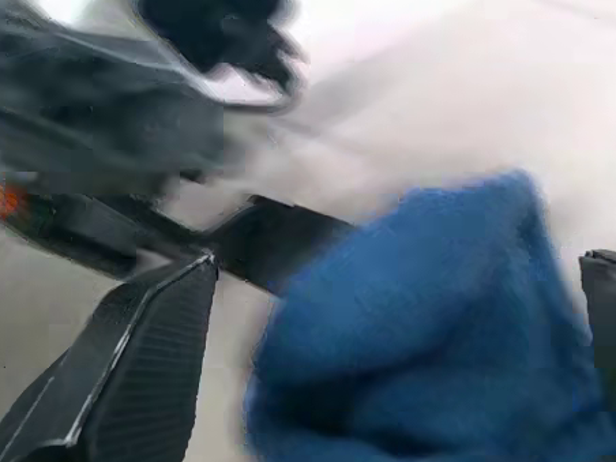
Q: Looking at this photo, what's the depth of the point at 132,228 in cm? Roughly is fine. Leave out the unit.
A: 15
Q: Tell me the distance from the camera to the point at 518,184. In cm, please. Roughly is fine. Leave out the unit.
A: 12
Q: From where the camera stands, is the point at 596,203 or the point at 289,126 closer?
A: point at 596,203
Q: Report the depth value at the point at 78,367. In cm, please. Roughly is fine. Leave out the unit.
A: 7
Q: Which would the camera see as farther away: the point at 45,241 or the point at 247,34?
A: point at 247,34
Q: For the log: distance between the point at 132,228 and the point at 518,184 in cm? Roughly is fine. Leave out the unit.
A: 10
